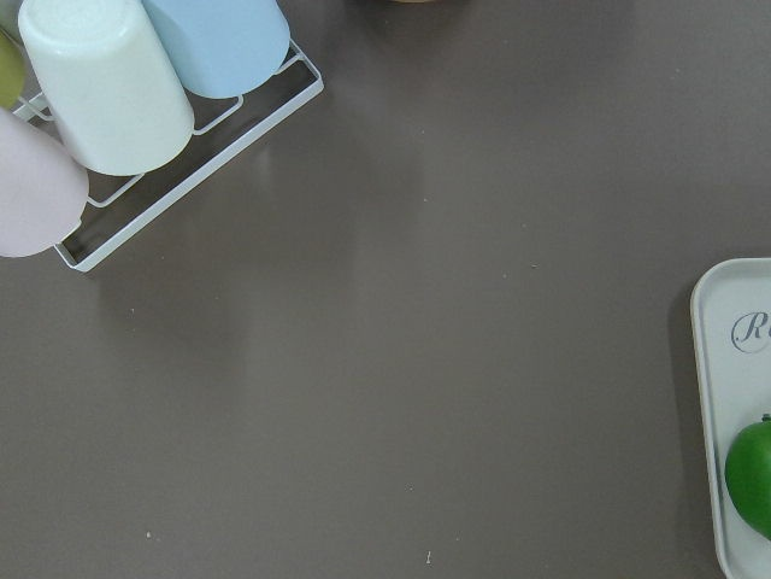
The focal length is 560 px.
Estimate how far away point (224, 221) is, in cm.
40.9
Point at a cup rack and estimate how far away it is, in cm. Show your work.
Position in the image: (124, 204)
Opposite edges: (56, 246), (305, 54)
Apparent size = √((305 - 56)² + (246 - 54)²) = 314 px
Actual size ≈ 23.0 cm
Distance from the camera = focal length · actual size / apparent size = 560 · 23.0 / 314 = 41.0 cm
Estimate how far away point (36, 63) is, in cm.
27.5
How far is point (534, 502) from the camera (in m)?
0.368
